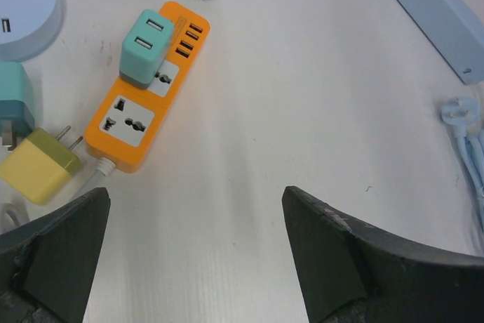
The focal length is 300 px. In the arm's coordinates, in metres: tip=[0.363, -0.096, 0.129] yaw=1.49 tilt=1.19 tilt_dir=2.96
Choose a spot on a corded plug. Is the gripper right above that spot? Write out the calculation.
Corded plug: pixel (462, 112)
Spot straight below the gripper: (163, 217)
Offset right in the picture ≈ 0.353 m
Offset up in the picture ≈ 0.125 m
Picture right, in the arm's axes = (cos(yaw), sin(yaw)) = (cos(1.49), sin(1.49)) = (0.081, 0.997)
Picture up, in the arm's axes = (-sin(yaw), cos(yaw)) = (-0.997, 0.081)
Move = offset right × picture right + offset up × picture up = 0.353 × (0.081, 0.997) + 0.125 × (-0.997, 0.081) = (-0.096, 0.362) m
Goal = tip + move = (0.363, -0.096) + (-0.096, 0.362) = (0.267, 0.266) m
Length of the move = √((-0.096)² + 0.362²) = 0.375 m
Lined up (within 0.02 m)? 0.375 ≥ 0.02, so no
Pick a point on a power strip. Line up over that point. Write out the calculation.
Power strip: pixel (143, 109)
Spot straight below the gripper: (163, 217)
Offset right in the picture ≈ -0.024 m
Offset up in the picture ≈ 0.082 m
Picture right, in the arm's axes = (cos(yaw), sin(yaw)) = (cos(1.49), sin(1.49)) = (0.081, 0.997)
Picture up, in the arm's axes = (-sin(yaw), cos(yaw)) = (-0.997, 0.081)
Move = offset right × picture right + offset up × picture up = -0.024 × (0.081, 0.997) + 0.082 × (-0.997, 0.081) = (-0.084, -0.017) m
Goal = tip + move = (0.363, -0.096) + (-0.084, -0.017) = (0.279, -0.113) m
Length of the move = √((-0.084)² + (-0.017)²) = 0.086 m
Lined up before the move (within 0.02 m)? 0.086 ≥ 0.02, so no
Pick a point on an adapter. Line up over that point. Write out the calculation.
Adapter: pixel (144, 49)
Spot straight below the gripper: (163, 217)
Offset right in the picture ≈ -0.027 m
Offset up in the picture ≈ 0.105 m
Picture right, in the arm's axes = (cos(yaw), sin(yaw)) = (cos(1.49), sin(1.49)) = (0.081, 0.997)
Picture up, in the arm's axes = (-sin(yaw), cos(yaw)) = (-0.997, 0.081)
Move = offset right × picture right + offset up × picture up = -0.027 × (0.081, 0.997) + 0.105 × (-0.997, 0.081) = (-0.107, -0.018) m
Goal = tip + move = (0.363, -0.096) + (-0.107, -0.018) = (0.256, -0.114) m
Length of the move = √((-0.107)² + (-0.018)²) = 0.109 m
Lined up before the move (within 0.02 m)? 0.109 ≥ 0.02, so no
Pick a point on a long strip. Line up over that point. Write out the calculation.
Long strip: pixel (445, 28)
Spot straight below the gripper: (163, 217)
Offset right in the picture ≈ 0.360 m
Offset up in the picture ≈ 0.245 m
Picture right, in the arm's axes = (cos(yaw), sin(yaw)) = (cos(1.49), sin(1.49)) = (0.081, 0.997)
Picture up, in the arm's axes = (-sin(yaw), cos(yaw)) = (-0.997, 0.081)
Move = offset right × picture right + offset up × picture up = 0.360 × (0.081, 0.997) + 0.245 × (-0.997, 0.081) = (-0.215, 0.379) m
Goal = tip + move = (0.363, -0.096) + (-0.215, 0.379) = (0.148, 0.283) m
Length of the move = √((-0.215)² + 0.379²) = 0.436 m
Lined up before the move (within 0.02 m)? 0.436 ≥ 0.02, so no
